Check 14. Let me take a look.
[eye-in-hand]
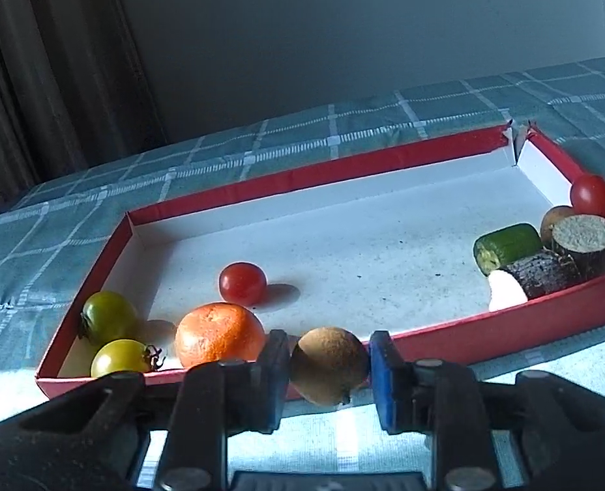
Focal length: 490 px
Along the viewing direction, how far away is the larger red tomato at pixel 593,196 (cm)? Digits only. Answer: 21.5
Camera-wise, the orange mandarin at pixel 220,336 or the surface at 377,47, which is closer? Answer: orange mandarin at pixel 220,336
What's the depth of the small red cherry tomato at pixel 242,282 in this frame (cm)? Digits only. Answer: 27.2
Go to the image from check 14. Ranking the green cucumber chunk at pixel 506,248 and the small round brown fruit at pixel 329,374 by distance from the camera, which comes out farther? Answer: green cucumber chunk
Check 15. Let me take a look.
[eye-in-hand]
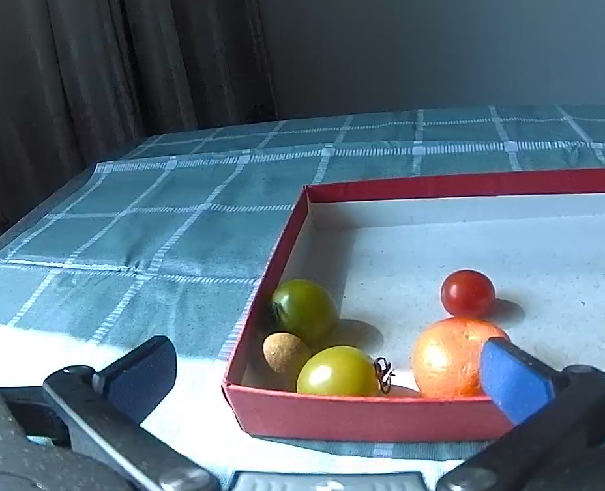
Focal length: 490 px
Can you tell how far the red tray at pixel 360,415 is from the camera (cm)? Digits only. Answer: 17.5
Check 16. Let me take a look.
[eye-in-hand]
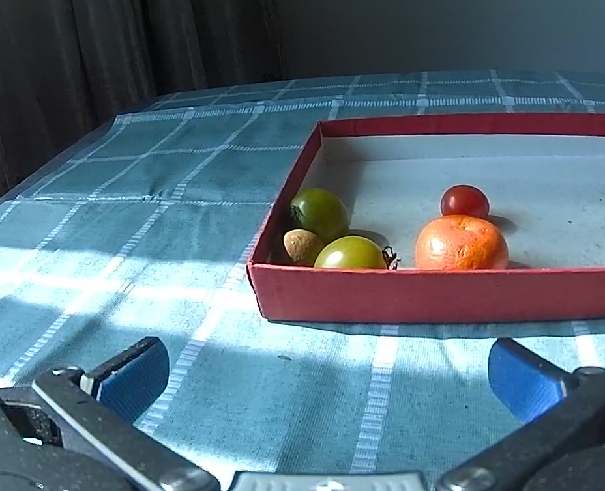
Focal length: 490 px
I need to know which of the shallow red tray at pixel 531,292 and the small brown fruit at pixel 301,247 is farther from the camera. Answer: small brown fruit
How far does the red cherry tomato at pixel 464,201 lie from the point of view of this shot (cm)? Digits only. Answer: 25.7
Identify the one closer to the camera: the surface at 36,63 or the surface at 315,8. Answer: surface at 36,63
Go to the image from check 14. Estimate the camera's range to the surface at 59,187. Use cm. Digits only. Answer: 61.4
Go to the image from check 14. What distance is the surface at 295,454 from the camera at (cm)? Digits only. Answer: 18.9
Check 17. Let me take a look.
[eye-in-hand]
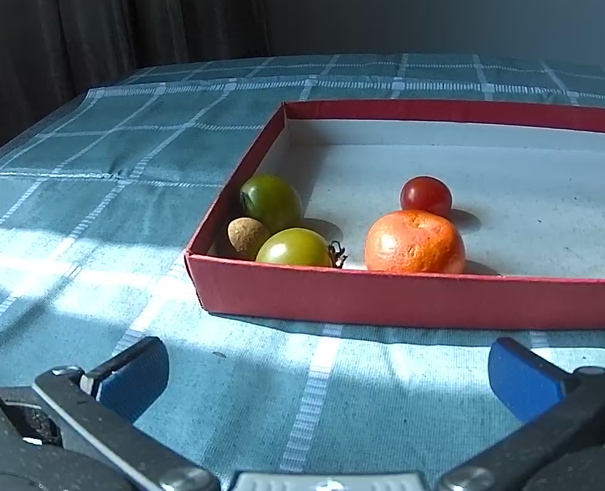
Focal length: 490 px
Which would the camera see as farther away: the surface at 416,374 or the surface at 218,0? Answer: surface at 218,0
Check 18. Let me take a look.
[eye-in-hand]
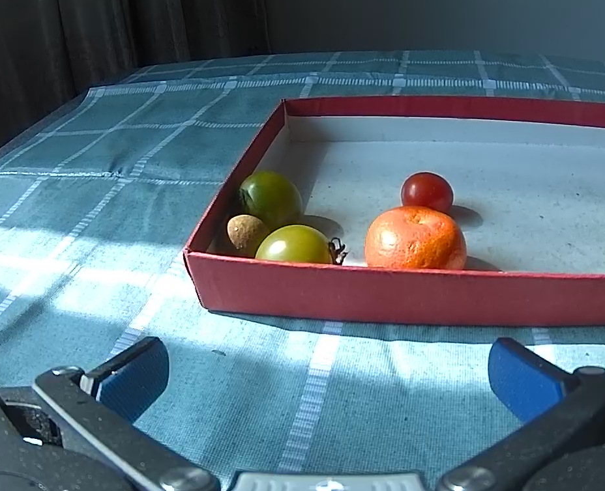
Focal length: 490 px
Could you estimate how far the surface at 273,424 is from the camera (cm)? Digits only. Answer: 16.6
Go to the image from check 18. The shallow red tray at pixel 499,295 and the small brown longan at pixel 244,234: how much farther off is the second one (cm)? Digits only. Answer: 4.9
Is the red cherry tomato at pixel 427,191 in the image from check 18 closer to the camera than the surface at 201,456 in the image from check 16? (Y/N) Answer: N
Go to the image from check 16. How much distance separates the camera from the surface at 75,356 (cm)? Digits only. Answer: 22.2
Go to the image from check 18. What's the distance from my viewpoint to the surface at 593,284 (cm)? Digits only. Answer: 16.3
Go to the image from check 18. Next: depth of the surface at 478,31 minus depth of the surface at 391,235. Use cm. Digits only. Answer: 81.2
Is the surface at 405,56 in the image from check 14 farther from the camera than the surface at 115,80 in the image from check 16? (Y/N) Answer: Y
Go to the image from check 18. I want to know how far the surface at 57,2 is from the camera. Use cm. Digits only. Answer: 71.3
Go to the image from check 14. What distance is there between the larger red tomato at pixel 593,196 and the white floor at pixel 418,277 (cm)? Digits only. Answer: 10.8
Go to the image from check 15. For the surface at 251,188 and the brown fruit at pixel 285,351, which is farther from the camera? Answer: surface at 251,188
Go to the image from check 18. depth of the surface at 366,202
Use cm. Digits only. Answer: 27.6
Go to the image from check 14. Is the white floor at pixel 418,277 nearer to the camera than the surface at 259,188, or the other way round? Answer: white floor at pixel 418,277
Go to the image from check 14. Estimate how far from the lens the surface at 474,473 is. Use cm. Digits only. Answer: 6.2
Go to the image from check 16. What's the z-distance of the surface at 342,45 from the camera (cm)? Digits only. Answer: 120.7
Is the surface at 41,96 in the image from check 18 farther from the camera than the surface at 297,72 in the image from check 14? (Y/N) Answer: N
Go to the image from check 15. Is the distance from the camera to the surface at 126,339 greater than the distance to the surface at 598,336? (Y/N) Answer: Y
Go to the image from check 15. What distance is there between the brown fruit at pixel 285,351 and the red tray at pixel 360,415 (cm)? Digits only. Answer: 5.0
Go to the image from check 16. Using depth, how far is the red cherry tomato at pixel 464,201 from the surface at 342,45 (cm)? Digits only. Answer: 107.6
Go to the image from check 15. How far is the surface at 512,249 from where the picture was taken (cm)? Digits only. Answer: 28.3
